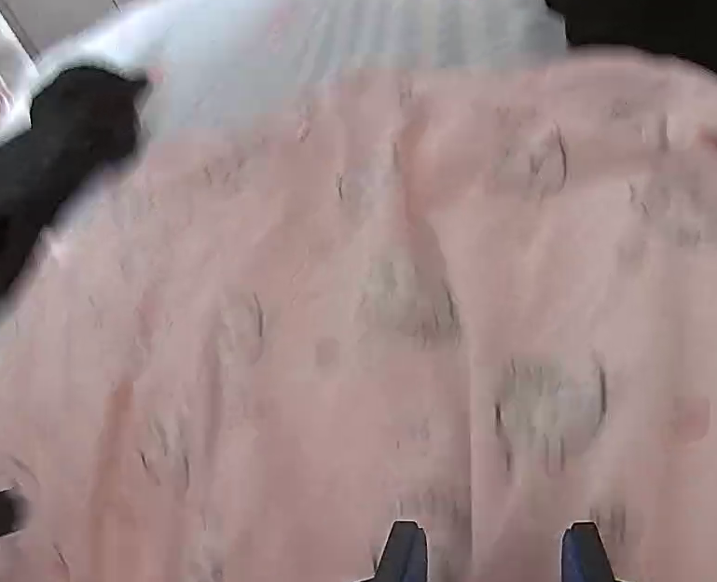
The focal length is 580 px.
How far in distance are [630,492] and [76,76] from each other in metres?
0.73

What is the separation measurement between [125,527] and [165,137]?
367mm

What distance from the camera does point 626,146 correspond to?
23.2 cm

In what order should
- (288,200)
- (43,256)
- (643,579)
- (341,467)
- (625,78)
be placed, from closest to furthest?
(643,579)
(341,467)
(625,78)
(288,200)
(43,256)

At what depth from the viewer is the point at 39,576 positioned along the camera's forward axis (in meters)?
0.20

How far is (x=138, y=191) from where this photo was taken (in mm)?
418

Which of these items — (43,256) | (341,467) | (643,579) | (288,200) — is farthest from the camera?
(43,256)

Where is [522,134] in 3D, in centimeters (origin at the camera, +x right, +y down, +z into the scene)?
(7.6, -7.8, 26.5)

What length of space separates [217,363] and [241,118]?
0.25 meters

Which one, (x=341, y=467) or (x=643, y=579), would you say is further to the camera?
(x=341, y=467)

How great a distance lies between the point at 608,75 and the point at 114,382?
290mm

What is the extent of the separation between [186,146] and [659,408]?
1.306 ft

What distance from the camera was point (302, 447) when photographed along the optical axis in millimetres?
188

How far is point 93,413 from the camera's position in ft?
0.82

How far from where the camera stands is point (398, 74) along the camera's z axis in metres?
0.36

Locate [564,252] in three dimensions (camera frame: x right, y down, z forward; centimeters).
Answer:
(7.5, -1.6, 20.3)

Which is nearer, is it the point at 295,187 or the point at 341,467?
the point at 341,467

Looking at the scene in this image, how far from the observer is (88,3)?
7.259 feet

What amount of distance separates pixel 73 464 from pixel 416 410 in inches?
6.51

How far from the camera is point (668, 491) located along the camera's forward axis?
0.420ft

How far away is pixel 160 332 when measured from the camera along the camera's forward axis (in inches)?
10.64

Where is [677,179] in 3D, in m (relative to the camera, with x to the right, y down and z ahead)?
(0.127, -0.051, 0.208)
